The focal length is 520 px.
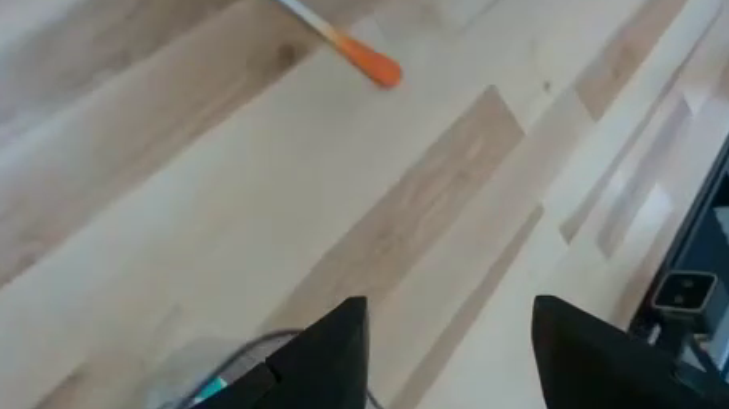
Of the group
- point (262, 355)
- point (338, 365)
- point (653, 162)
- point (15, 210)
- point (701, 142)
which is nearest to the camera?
point (338, 365)

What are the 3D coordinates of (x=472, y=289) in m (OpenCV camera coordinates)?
(0.072, 0.057, 0.338)

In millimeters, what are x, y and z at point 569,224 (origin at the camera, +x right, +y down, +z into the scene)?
(160, 16, 391)

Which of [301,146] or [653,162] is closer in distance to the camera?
[301,146]

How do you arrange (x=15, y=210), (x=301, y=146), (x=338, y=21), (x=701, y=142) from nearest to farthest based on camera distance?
(x=15, y=210), (x=301, y=146), (x=338, y=21), (x=701, y=142)

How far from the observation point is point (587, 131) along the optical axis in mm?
416

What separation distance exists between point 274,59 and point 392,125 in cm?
8.0

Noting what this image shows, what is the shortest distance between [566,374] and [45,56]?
0.817ft

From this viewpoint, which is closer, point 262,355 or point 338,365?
point 338,365

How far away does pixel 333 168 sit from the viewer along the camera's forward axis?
0.299 metres

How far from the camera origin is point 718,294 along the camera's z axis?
0.388 m

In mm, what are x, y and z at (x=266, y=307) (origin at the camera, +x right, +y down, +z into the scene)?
(-50, 54, 270)

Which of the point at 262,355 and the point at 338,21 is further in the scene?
the point at 338,21

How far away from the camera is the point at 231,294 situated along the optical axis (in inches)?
10.35

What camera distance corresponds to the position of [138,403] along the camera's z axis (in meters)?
0.237

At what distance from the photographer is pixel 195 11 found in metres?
0.272

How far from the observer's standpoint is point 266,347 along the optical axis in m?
0.268

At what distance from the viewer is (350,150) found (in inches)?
12.03

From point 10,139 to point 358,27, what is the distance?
188 millimetres

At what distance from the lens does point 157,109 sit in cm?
25.8

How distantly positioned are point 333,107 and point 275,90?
0.113ft

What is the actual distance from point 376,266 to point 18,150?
0.180 m

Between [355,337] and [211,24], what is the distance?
0.234m
